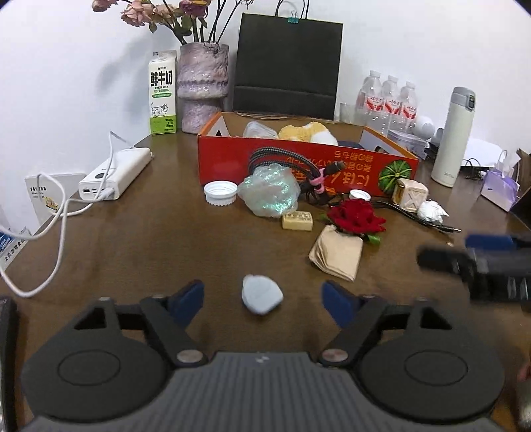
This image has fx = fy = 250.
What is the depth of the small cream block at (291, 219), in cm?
26.6
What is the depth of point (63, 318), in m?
0.141
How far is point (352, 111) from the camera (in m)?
0.618
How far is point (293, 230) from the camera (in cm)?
26.5
